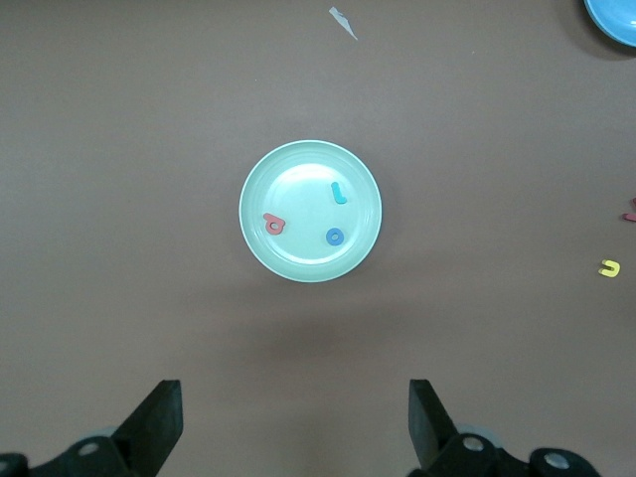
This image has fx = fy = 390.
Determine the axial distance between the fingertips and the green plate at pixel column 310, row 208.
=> 39.6cm
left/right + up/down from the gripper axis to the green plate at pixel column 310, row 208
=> left by 0.6cm, up by 7.7cm
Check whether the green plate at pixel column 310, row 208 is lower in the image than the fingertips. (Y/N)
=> N
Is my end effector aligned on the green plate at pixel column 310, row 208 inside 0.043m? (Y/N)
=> N
